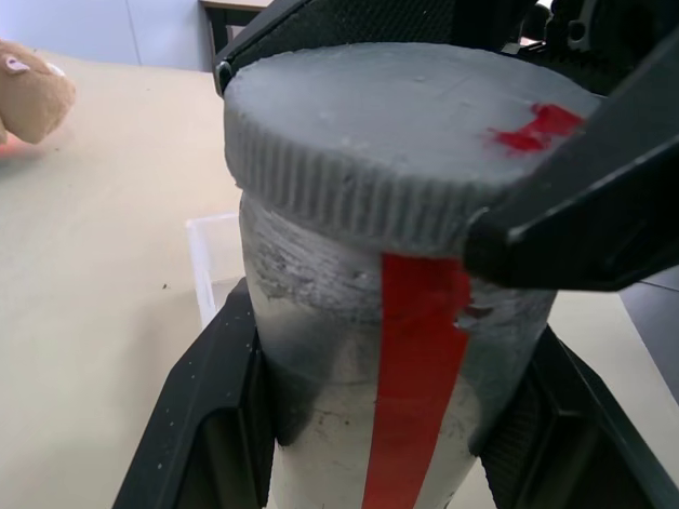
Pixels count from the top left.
What is the distance between the camera and the point at (252,322)? Answer in a sentence. Answer: The point at (252,322) lies at roughly 7 cm from the camera.
i need the depth for the point at (532,434)
Answer in a sentence. Answer: Looking through the camera, the point at (532,434) is about 6 cm away.
What distance is the point at (297,405) from the camera at? Answer in a sentence. Answer: Seen from the camera, the point at (297,405) lies at a depth of 6 cm.
How far is the point at (458,429) from where the picture was taken? Answer in a sentence. Answer: In camera coordinates, the point at (458,429) has a depth of 6 cm.
How far is the point at (318,491) from me, looking through this camera? Answer in a sentence. Answer: The image puts the point at (318,491) at a depth of 7 cm.
